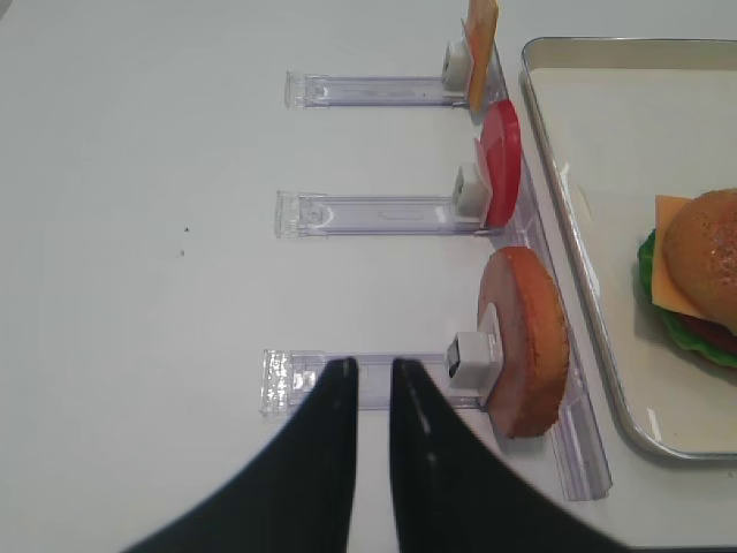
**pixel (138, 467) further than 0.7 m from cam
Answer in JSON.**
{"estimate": false}

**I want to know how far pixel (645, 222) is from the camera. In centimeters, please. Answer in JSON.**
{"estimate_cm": 38.8}

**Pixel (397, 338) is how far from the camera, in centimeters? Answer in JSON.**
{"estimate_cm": 34.5}

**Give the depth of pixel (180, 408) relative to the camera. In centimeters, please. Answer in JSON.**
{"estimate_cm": 32.3}

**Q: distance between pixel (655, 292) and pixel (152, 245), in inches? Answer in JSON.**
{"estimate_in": 12.7}

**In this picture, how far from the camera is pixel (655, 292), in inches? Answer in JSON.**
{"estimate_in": 12.9}

